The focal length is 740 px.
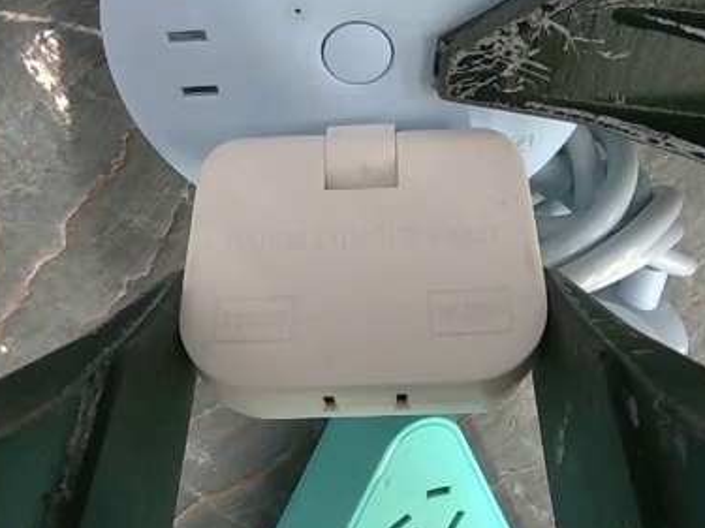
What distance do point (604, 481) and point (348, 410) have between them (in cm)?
4.6

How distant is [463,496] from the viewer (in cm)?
22.0

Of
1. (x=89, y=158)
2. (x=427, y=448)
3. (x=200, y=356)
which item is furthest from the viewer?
(x=427, y=448)

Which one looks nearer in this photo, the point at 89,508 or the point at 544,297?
the point at 89,508

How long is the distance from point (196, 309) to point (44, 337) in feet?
0.298

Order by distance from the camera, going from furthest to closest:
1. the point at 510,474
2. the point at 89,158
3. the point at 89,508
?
the point at 510,474
the point at 89,158
the point at 89,508

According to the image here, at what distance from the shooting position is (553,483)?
5.01 inches

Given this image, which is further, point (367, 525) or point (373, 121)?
point (367, 525)

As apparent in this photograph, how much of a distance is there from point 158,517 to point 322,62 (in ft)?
0.284

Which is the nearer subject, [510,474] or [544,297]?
[544,297]

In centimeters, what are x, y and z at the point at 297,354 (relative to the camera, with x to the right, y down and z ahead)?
(-0.9, 1.5, 12.6)

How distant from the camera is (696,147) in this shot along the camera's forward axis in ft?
0.454

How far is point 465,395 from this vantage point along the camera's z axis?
125 mm

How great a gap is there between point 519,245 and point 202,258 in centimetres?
5.7

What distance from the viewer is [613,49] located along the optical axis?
13.1cm

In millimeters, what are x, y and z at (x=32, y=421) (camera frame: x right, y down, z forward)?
(-32, 16, 78)

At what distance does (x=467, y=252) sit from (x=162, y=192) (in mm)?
93

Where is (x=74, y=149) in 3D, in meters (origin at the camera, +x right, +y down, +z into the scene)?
(-0.069, -0.028, 0.182)

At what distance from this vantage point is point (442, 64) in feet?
0.457

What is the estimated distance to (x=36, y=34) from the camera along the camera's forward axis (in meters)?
0.169

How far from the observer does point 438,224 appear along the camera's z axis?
0.443 ft

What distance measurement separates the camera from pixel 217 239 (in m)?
0.137

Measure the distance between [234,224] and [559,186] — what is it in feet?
0.286
